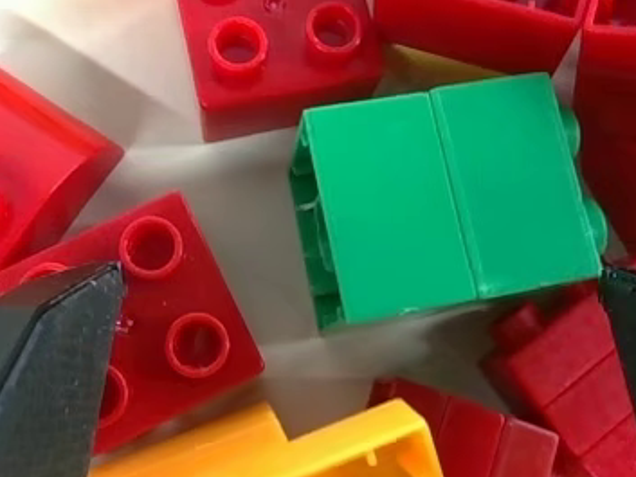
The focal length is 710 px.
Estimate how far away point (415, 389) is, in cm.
10.9
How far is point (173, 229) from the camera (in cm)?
10.5
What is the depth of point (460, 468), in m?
0.10
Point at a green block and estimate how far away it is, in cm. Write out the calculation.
Location: (536, 233)
Edges: (498, 79), (548, 287)
Span in pixels = √((548 - 498)² + (287 - 79)²) = 214 px
Real span ≈ 3.2 cm
Distance = focal length × real span / span in pixels = 710 × 3.2 / 214 = 10.6 cm
